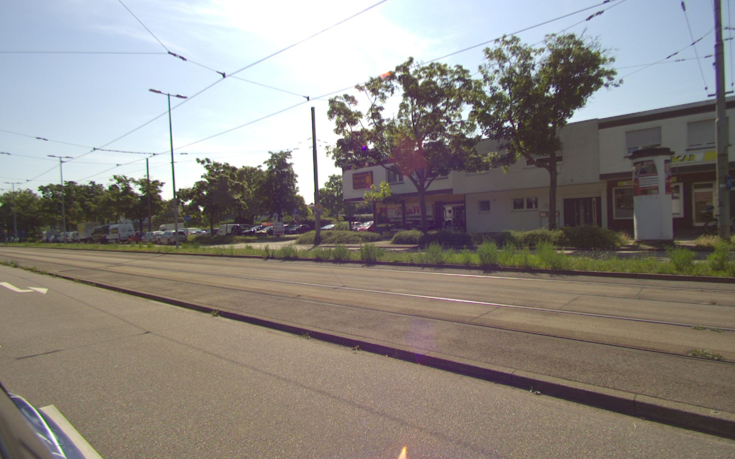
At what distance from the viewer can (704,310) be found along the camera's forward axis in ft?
19.5

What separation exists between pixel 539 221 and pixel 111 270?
26045 mm

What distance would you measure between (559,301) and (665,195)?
13.9m

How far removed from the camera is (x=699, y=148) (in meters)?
21.5

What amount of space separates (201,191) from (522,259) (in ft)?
137

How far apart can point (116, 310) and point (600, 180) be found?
26.0 m

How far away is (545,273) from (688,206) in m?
19.6

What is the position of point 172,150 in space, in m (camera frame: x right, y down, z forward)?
(-12.65, -4.98, 26.31)

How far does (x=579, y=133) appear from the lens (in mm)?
25192

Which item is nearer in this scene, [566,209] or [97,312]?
[97,312]

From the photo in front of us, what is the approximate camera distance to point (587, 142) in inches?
981

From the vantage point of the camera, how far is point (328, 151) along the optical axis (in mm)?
26126

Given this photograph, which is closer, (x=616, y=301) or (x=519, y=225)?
(x=616, y=301)

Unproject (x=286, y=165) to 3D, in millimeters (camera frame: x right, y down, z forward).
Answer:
(-9048, -7042, 45389)

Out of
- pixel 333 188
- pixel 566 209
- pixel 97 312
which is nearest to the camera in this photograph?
pixel 97 312

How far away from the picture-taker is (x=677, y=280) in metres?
8.38

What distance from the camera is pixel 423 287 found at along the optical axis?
356 inches

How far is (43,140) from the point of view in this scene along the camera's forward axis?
18088 millimetres

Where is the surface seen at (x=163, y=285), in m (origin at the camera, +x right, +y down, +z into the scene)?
(-5.70, 1.53, 11.36)

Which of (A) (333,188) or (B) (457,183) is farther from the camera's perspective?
(A) (333,188)

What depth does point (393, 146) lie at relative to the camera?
24.2 metres

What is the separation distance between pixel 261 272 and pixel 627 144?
22.3 m

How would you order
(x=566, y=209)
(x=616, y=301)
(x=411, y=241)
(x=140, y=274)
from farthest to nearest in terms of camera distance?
(x=566, y=209) > (x=411, y=241) > (x=140, y=274) > (x=616, y=301)
